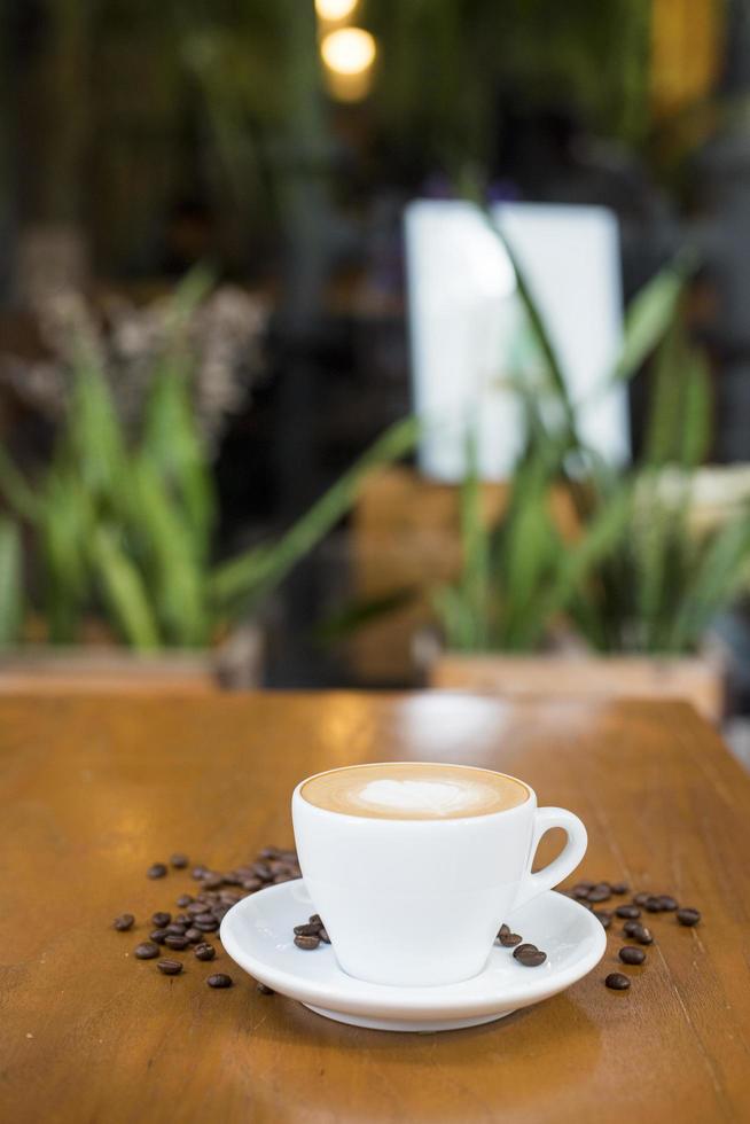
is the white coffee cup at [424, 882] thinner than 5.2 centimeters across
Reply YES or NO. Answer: NO
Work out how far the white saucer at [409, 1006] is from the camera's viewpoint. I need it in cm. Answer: 75
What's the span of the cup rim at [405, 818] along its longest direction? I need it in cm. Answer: 10
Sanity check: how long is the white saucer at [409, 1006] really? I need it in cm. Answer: 15
